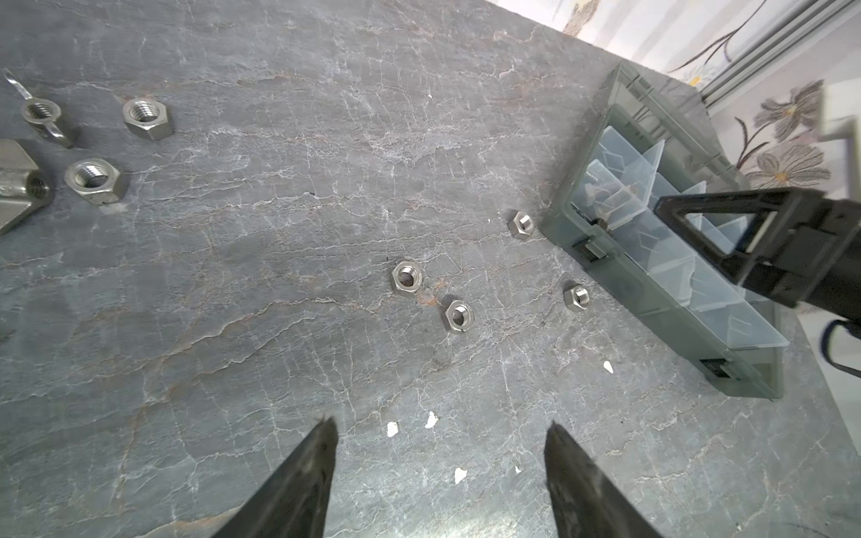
If the goal is to get the dark grey organizer box at (745, 372) farther from the photo's vertical midline, should I tap its left or right side?
Answer:
left
If the camera pans left, does the dark grey organizer box at (745, 372) leave the frame later or earlier than whatever is at the centre right now?
Answer:
earlier
As seen from the camera, a string stretched from the silver nut at (148, 122) to the gripper would run in which direction, left or right?
Answer:
right
Would panning the wrist camera slightly left bring the silver nut at (148, 122) nearer the image centre?
Answer:
yes
